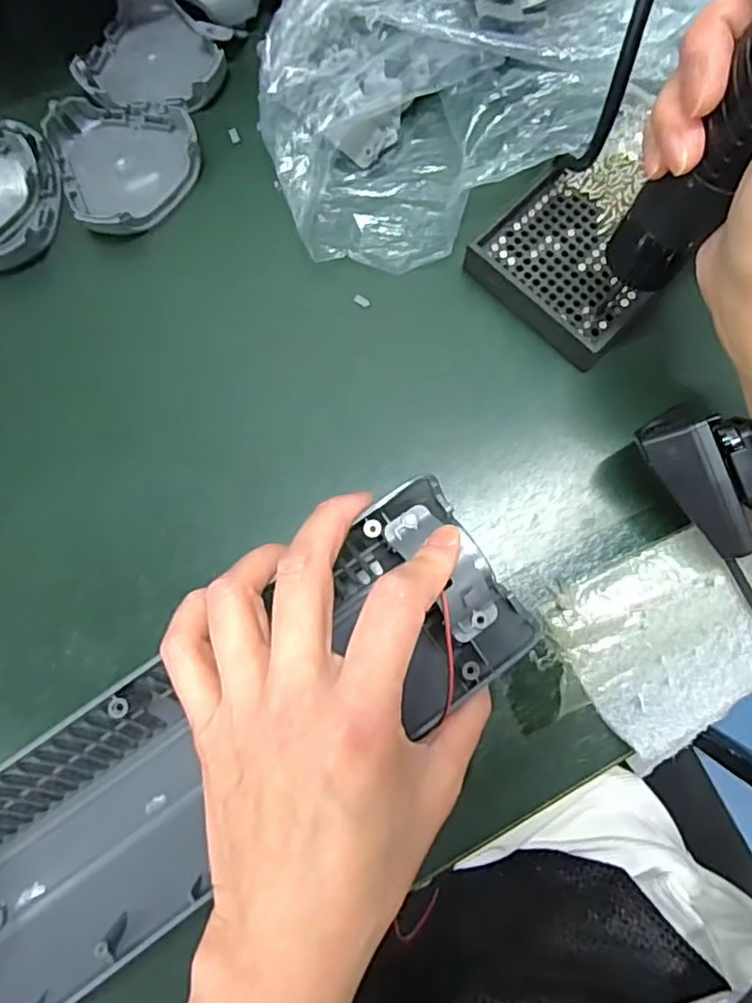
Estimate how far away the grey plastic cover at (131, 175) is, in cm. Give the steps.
Opposite edges: (50, 148), (201, 148)
Physical span ≈ 8.3 cm
Span in pixels = 201 - 50 = 151 px
Focal length ≈ 630 px
Depth = focal length * physical span / span in pixels = 630 * 8.3 / 151 = 34.6 cm
